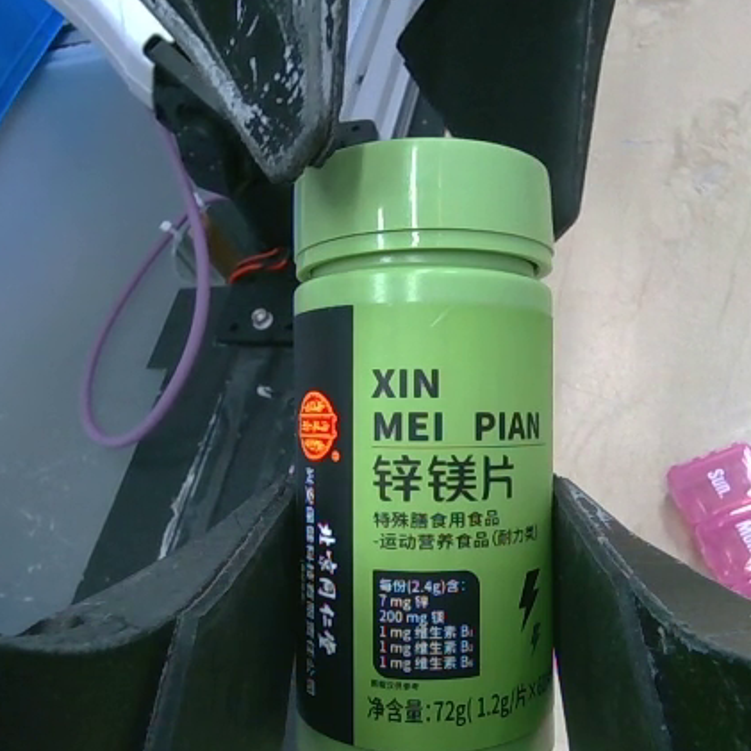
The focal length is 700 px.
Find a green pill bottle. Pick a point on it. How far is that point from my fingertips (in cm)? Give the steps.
Where the fingertips would meet: pixel (426, 493), depth ≈ 14.9 cm
Green pill bottle: pixel (425, 236), depth ≈ 11.0 cm
Ahead = object depth − fingertip depth = 11.0 − 14.9 = -3.9 cm
Right of the fingertips ≈ 0.0 cm
Down from the fingertips ≈ -4.5 cm
Straight-line distance = √(ahead² + right² + down²) = √((-3.9)² + 0.0² + (-4.5)²) = 6.0 cm
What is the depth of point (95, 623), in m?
0.07
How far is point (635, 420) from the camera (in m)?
0.35
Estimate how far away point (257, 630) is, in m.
0.10
